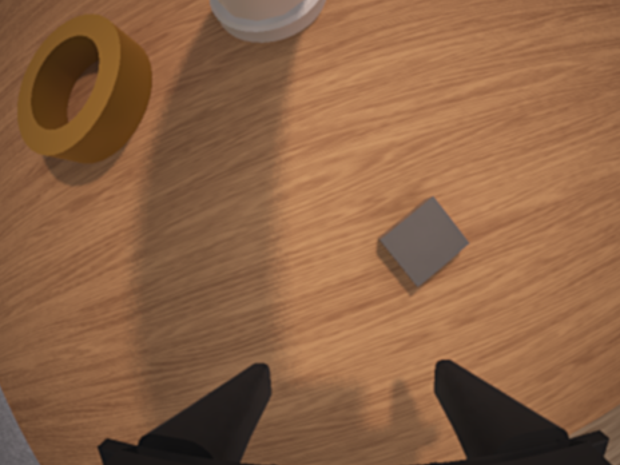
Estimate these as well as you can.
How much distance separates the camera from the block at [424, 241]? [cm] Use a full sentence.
The range from the camera to the block at [424, 241] is 21 centimetres.
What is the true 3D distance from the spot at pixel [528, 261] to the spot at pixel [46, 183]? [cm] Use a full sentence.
The spot at pixel [528, 261] and the spot at pixel [46, 183] are 41 centimetres apart.
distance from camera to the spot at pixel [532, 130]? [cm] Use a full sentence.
Along the camera's viewing axis, the spot at pixel [532, 130] is 23 centimetres out.
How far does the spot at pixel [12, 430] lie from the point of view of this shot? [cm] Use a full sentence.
The distance between the lens and the spot at pixel [12, 430] is 115 centimetres.
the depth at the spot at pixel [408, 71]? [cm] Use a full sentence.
The distance from the camera to the spot at pixel [408, 71] is 24 centimetres.
